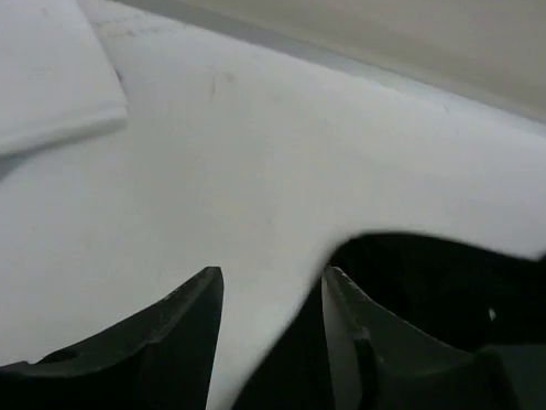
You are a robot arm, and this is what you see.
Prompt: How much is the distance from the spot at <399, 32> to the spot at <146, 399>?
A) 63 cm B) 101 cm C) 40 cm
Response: C

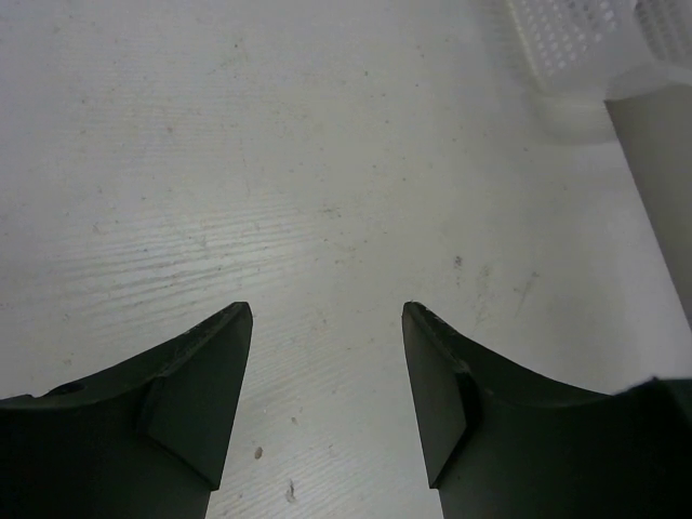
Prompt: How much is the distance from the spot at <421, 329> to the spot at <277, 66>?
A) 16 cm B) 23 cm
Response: B

